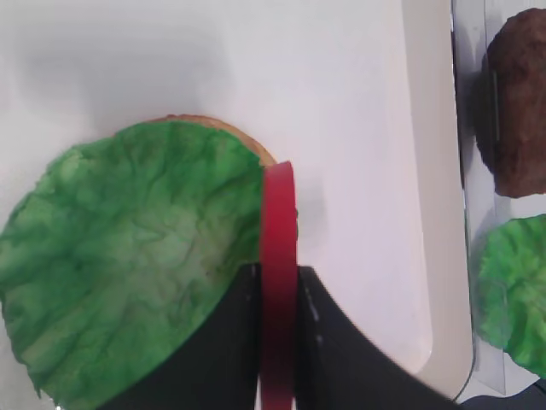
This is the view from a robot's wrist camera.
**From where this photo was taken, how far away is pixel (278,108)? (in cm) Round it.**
20 cm

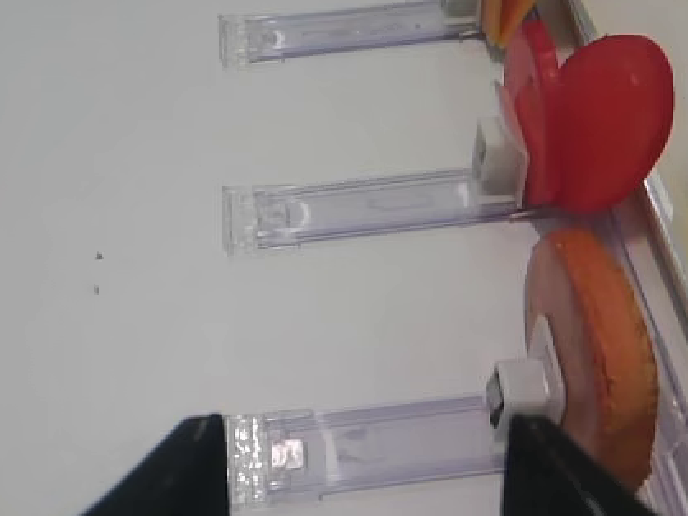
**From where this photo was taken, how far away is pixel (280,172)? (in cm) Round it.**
42 cm

